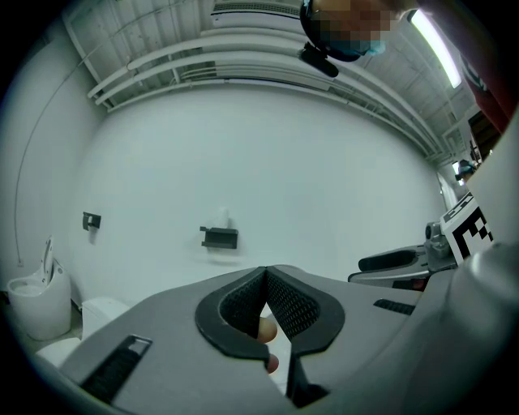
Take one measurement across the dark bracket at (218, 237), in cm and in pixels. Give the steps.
Real size: about 16.7 cm
Opposite edges: (204, 236), (237, 239)
Apparent size = sqrt((237 - 204)^2 + (239 - 236)^2) = 33 px
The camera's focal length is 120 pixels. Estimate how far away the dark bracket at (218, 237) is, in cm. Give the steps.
Depth = focal length * real size / apparent size = 120 * 16.7 / 33 = 60.7 cm
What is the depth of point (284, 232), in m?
0.633
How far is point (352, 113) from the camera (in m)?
1.064
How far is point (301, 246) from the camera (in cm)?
62.2
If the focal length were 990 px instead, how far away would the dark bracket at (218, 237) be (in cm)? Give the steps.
Depth = focal length * real size / apparent size = 990 * 16.7 / 33 = 501.0 cm
